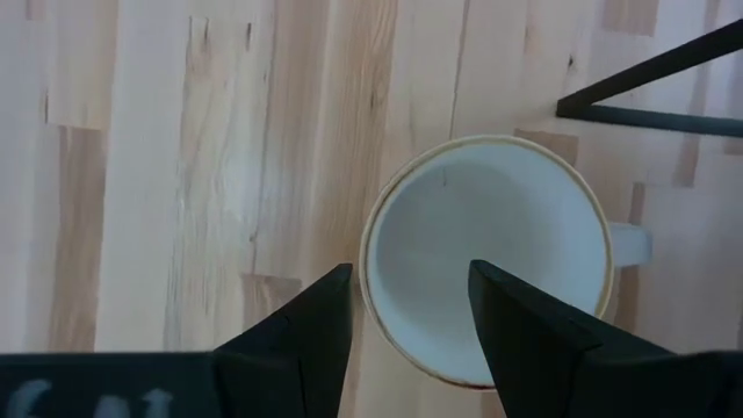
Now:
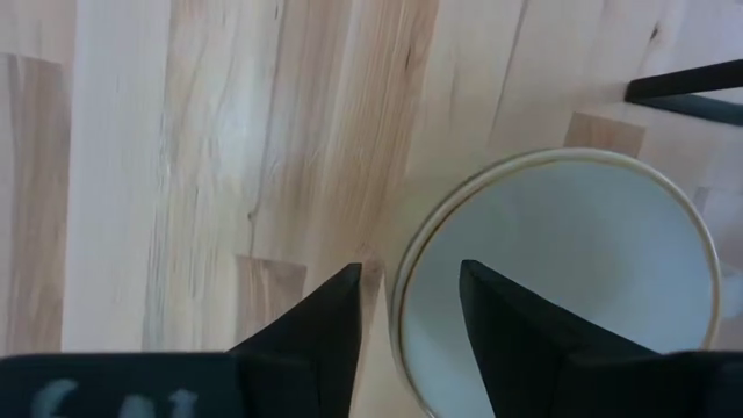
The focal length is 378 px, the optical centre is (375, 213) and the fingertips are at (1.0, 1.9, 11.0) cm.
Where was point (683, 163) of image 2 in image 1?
[616, 163]
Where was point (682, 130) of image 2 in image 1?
[609, 136]
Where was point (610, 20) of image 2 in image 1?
[531, 55]
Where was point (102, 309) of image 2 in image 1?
[129, 325]
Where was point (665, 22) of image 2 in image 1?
[577, 53]
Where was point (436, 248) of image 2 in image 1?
[386, 230]
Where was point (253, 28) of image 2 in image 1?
[248, 88]
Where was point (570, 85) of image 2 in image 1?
[510, 109]
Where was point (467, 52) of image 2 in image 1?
[418, 92]
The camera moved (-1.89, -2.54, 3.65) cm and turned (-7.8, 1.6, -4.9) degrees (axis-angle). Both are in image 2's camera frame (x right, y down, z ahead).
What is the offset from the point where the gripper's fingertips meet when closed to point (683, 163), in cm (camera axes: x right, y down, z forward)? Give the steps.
Match in image 1: (616, 163)
Lens distortion: small
Corrected for the turn = (616, 163) rotated by (7.8, -1.6, 4.9) degrees = (612, 132)
Parallax in x = 612 − 683 = -71 px
Pixels from centre = 612 − 375 = 237 px
Depth = (focal length × move right − pixels from centre × move ahead) / parallax = (378 × (-1.89) − 237 × 3.65) / (-71) = (-714.42 − 865.05) / (-71) = -1579.47 / (-71) = 22.2 cm
Right of the camera ≈ 18.3 cm
Down from the camera ≈ -3.0 cm
Offset = (right, down, depth) − fingertips = (18.3, -3.0, 22.2) − (1.0, 1.9, 11.0) = (17.3, -4.9, 11.2) cm
Would the fingertips close on that exact spot? no
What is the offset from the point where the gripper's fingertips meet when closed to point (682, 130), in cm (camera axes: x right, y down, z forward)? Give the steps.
Match in image 1: (609, 136)
Lens distortion: small
Corrected for the turn = (609, 136) rotated by (7.8, -1.6, 4.9) degrees = (610, 103)
Parallax in x = 610 − 682 = -72 px
Pixels from centre = 610 − 375 = 235 px
Depth = (focal length × move right − pixels from centre × move ahead) / parallax = (378 × (-1.89) − 235 × 3.65) / (-72) = (-714.42 − 857.75) / (-72) = -1572.17 / (-72) = 21.8 cm
Right of the camera ≈ 18.0 cm
Down from the camera ≈ -4.8 cm
Offset = (right, down, depth) − fingertips = (18.0, -4.8, 21.8) − (1.0, 1.9, 11.0) = (17.0, -6.7, 10.8) cm
Would the fingertips close on that exact spot? no
